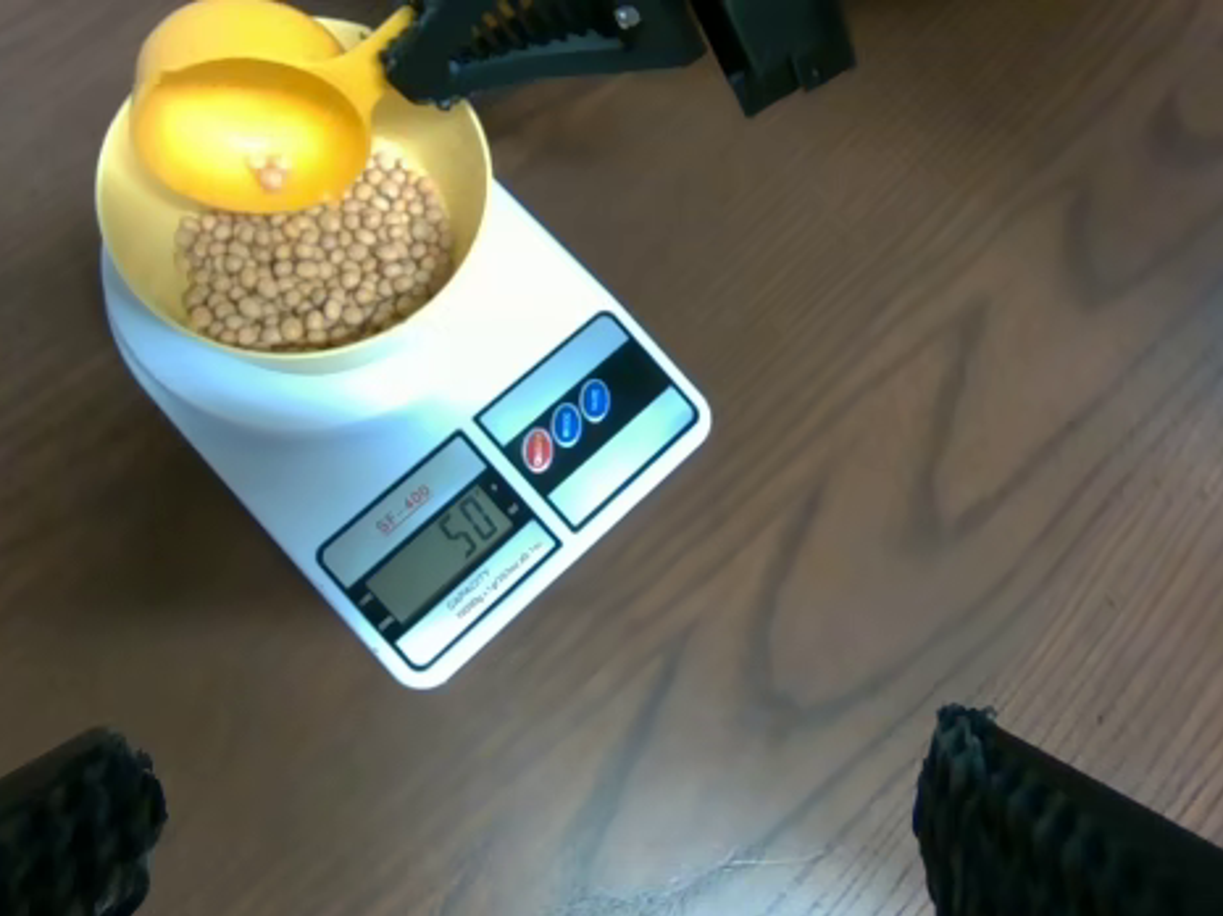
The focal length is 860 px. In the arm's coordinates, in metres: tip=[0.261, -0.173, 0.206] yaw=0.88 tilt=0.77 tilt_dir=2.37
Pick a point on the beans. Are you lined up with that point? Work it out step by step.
Beans: pixel (319, 264)
Where the gripper would land if it went straight down: (489, 760)
Error right in the image ≈ -0.063 m
Error up in the image ≈ 0.157 m
Image right, in the arm's axes = (cos(yaw), sin(yaw)) = (cos(0.88), sin(0.88)) = (0.637, 0.771)
Image up, in the arm's axes = (-sin(yaw), cos(yaw)) = (-0.771, 0.637)
Move = error right * image right + error up * image up = -0.063 * (0.637, 0.771) + 0.157 * (-0.771, 0.637) = (-0.161, 0.051) m
Target = tip + move = (0.261, -0.173) + (-0.161, 0.051) = (0.100, -0.122) m
Length of the move = sqrt((-0.161)^2 + 0.051^2) = 0.169 m
Lined up (within 0.02 m)? 0.169 >= 0.02, so no
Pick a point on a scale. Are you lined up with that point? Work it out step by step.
Scale: pixel (561, 277)
Where the gripper would land if it went straight down: (489, 760)
Error right in the image ≈ 0.022 m
Error up in the image ≈ 0.175 m
Image right, in the arm's axes = (cos(yaw), sin(yaw)) = (cos(0.88), sin(0.88)) = (0.637, 0.771)
Image up, in the arm's axes = (-sin(yaw), cos(yaw)) = (-0.771, 0.637)
Move = error right * image right + error up * image up = 0.022 * (0.637, 0.771) + 0.175 * (-0.771, 0.637) = (-0.121, 0.128) m
Target = tip + move = (0.261, -0.173) + (-0.121, 0.128) = (0.140, -0.045) m
Length of the move = sqrt((-0.121)^2 + 0.128^2) = 0.176 m
Lined up (within 0.02 m)? 0.176 >= 0.02, so no
